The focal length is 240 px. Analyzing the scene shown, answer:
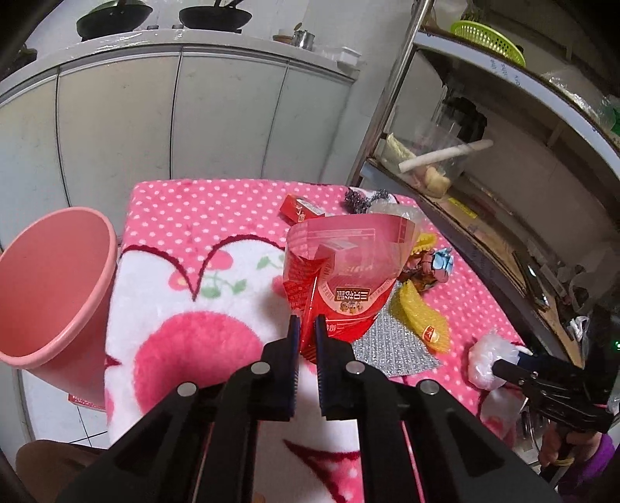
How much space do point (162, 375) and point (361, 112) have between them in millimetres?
1142

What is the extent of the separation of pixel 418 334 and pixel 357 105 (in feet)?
3.490

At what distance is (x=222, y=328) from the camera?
176 millimetres

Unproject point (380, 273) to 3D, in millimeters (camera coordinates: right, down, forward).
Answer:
(44, 7, 140)

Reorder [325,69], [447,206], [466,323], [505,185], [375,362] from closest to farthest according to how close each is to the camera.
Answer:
[375,362] < [466,323] < [447,206] < [505,185] < [325,69]

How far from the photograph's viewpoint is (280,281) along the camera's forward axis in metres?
0.229

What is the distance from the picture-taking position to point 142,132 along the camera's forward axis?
519 mm

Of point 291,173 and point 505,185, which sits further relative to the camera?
point 291,173

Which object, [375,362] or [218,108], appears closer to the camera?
[375,362]

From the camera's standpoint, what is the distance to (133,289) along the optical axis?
16.5cm

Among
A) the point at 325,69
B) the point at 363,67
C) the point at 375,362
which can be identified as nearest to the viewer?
the point at 375,362

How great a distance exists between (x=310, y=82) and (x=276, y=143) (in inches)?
11.85

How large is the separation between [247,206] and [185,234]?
9.6 cm

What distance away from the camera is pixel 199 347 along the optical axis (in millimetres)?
157

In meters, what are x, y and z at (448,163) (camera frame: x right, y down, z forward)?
(0.348, -0.245, 0.479)

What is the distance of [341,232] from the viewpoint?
0.132 m

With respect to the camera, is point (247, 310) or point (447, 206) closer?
point (247, 310)

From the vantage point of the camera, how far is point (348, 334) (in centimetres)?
14.8

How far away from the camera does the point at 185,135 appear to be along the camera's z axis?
2.069 ft

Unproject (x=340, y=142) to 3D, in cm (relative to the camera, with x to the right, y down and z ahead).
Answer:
(15.8, -59.2, 106.3)

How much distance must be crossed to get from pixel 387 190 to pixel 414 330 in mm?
410

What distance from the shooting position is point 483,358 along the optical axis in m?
0.183

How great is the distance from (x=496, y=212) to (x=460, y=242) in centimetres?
40.7
